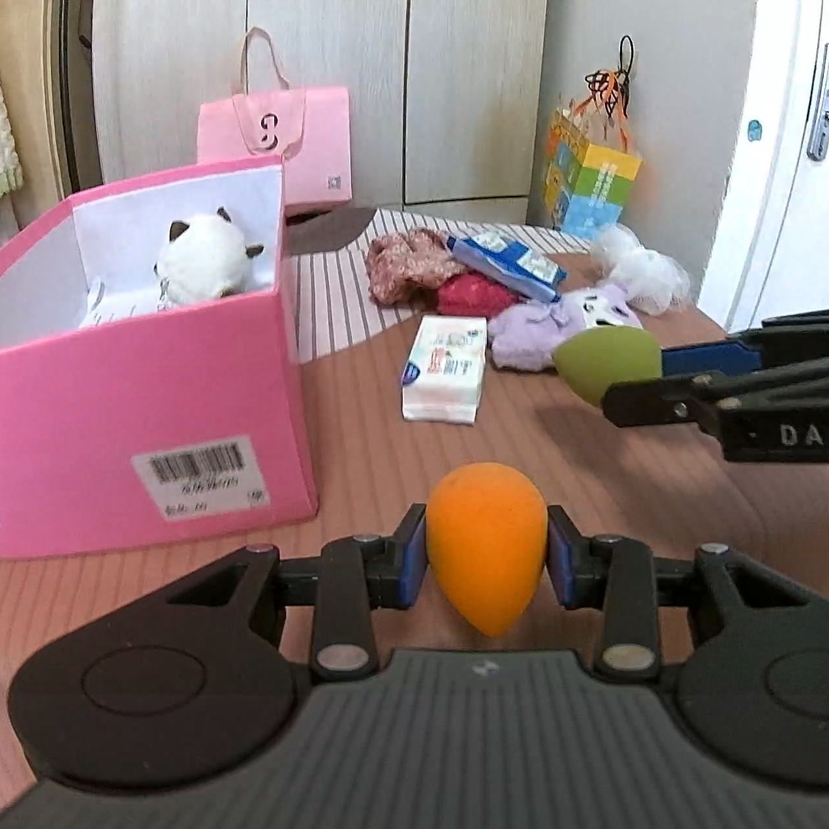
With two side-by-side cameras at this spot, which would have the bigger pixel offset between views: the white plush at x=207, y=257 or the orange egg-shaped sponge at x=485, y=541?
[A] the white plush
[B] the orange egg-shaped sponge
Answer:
[B] the orange egg-shaped sponge
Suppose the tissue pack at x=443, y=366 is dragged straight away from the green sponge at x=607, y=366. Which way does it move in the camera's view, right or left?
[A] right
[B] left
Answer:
[B] left
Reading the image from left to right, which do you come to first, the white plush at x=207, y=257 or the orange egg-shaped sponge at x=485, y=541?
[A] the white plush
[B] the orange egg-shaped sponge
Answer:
[A] the white plush
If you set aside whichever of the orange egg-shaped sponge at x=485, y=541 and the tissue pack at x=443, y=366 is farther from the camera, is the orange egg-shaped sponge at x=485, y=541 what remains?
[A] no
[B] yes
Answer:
[B] yes
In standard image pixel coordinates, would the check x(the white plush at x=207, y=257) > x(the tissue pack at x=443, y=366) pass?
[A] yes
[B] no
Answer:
[B] no
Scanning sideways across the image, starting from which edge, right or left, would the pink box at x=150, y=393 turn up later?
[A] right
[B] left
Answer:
[A] right
